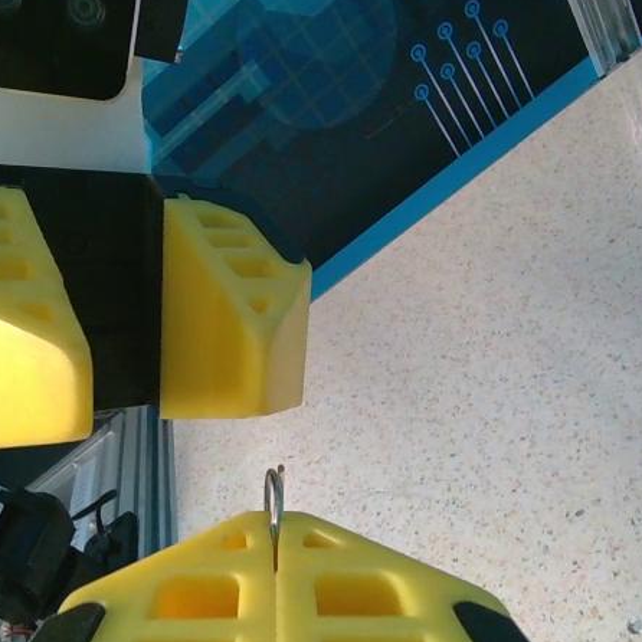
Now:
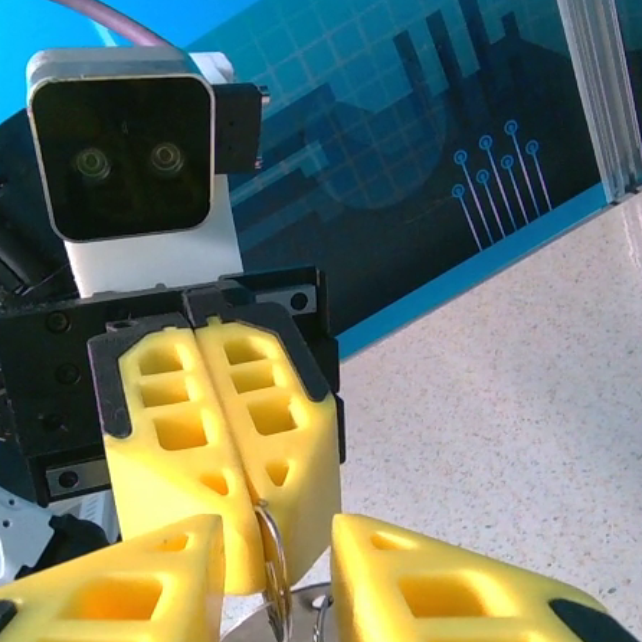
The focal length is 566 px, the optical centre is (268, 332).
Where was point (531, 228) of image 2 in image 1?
[513, 121]
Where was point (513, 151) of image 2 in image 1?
[479, 37]
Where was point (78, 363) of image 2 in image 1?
moved
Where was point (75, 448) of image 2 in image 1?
moved
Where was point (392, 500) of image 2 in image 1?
[357, 437]
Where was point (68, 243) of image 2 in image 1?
moved
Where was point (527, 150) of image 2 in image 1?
[495, 32]
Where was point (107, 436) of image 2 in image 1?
moved
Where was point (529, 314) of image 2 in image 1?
[504, 216]
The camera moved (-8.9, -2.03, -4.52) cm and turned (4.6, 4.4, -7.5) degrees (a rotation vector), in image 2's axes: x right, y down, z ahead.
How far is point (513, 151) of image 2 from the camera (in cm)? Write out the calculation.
Same point in image 1: (479, 37)
Lens distortion: small
Without the rotation = (479, 37) rotated by (-4.6, -4.4, 7.5) degrees = (456, 124)
Shift in x = 456 - 513 = -57 px
Pixels from centre = 456 - 268 = 188 px
Depth = (focal length * move right - pixels from centre * move ahead) / shift = (566 * (-8.9) - 188 * (-4.52)) / (-57) = (-5037.4 - (-849.76)) / (-57) = -4187.64 / (-57) = 73.5 cm
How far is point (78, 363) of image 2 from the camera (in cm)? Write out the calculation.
Same point in image 1: it moved, so can't triangulate
Estimated depth: about 15.8 cm
